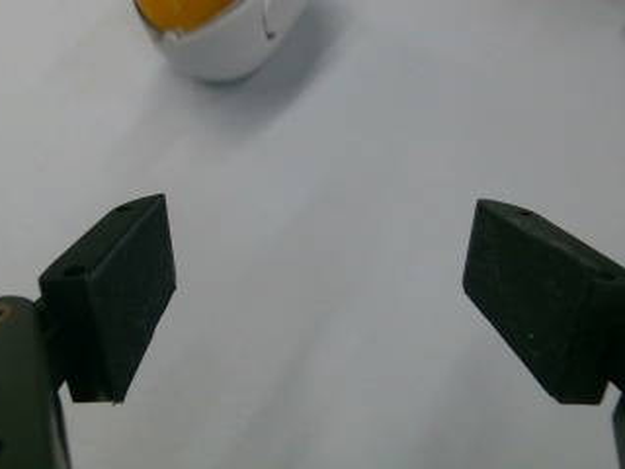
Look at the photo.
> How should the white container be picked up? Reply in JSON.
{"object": "white container", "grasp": "pinch the rim or side wall", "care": "keep it level so the contents stay inside"}
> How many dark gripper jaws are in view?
There are two dark gripper jaws in view.
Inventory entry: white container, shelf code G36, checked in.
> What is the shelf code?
Shelf code G36
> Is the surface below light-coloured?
Yes, the surface is a pale, whitish grey.
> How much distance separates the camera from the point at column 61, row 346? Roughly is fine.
From the viewpoint of this photo, the point at column 61, row 346 is 7 centimetres away.
